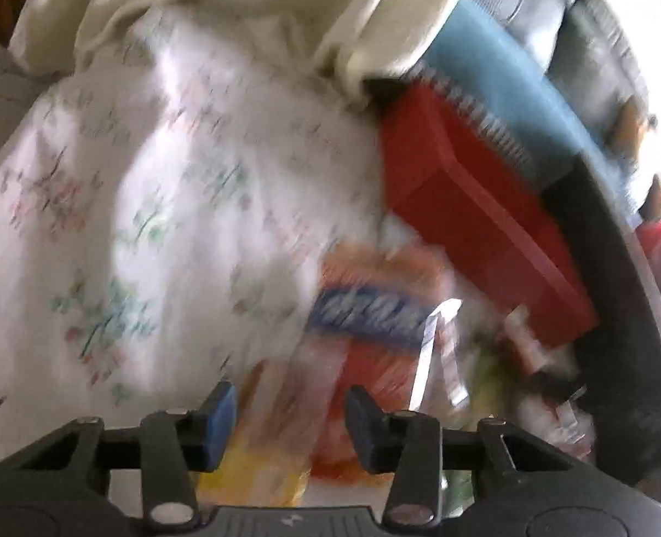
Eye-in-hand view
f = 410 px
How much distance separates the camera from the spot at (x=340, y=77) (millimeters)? The camera is 367 millimeters from the spot at (x=340, y=77).
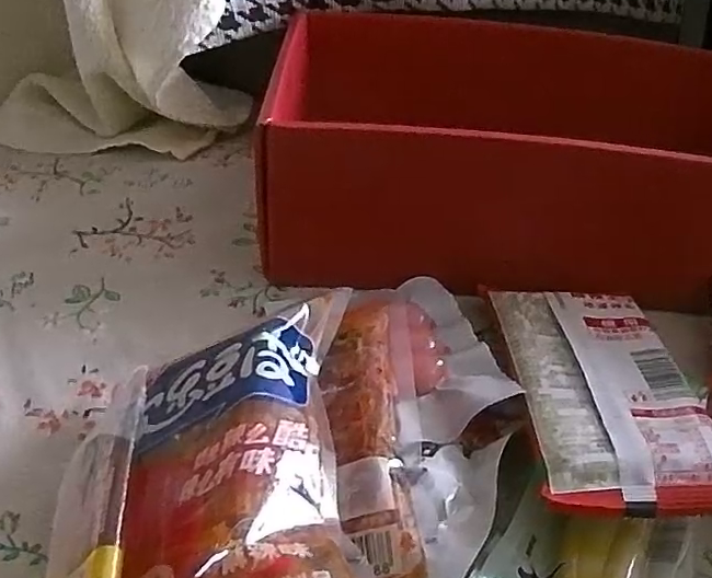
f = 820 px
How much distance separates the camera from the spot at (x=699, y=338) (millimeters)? The camera is 319 millimeters from the spot at (x=699, y=338).
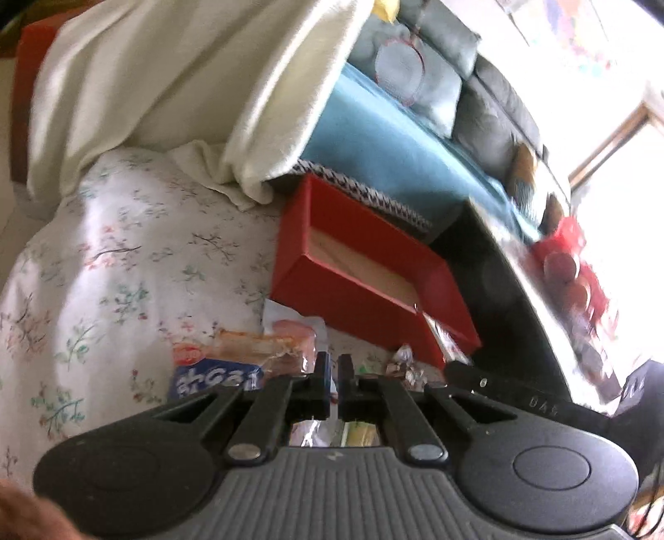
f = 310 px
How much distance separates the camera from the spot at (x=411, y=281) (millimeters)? The camera is 542 millimeters from the spot at (x=411, y=281).
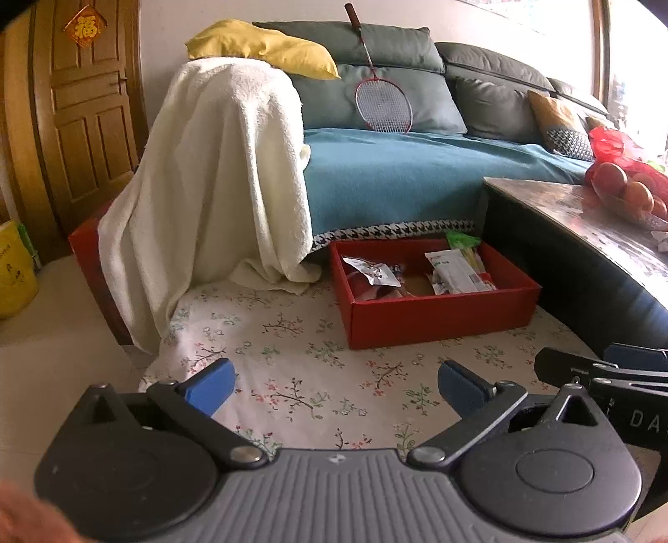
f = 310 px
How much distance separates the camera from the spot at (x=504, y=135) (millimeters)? The camera is 1113 millimeters from the spot at (x=504, y=135).
